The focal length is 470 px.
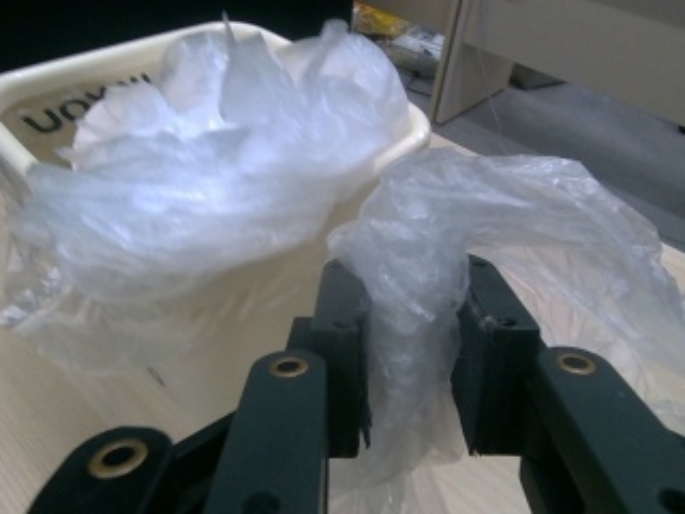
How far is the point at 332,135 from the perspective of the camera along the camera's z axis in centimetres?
16.7

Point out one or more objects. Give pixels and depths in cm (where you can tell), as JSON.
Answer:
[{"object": "bin", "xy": [24, 101], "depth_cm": 21.7}, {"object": "bag", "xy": [508, 223]}]

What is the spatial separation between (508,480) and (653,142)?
76.13 inches

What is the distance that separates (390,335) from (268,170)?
0.083 m

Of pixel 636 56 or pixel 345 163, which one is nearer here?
pixel 345 163

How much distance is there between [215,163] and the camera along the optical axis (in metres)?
0.142

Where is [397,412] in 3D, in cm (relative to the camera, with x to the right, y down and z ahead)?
(1.0, 2.9, 8.8)

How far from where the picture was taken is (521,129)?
171.6 centimetres

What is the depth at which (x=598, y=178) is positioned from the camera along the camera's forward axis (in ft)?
5.013

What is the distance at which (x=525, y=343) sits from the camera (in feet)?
0.234

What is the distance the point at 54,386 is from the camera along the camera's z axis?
0.270 metres

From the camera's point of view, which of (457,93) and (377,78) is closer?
(377,78)

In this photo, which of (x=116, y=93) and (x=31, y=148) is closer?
(x=116, y=93)

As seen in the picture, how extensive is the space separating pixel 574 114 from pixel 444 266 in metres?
2.053

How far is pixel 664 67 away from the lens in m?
1.175

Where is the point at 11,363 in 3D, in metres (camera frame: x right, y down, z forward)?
(-0.194, 0.062, 0.280)

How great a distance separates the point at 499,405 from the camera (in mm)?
75

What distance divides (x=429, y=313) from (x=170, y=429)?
0.717 feet
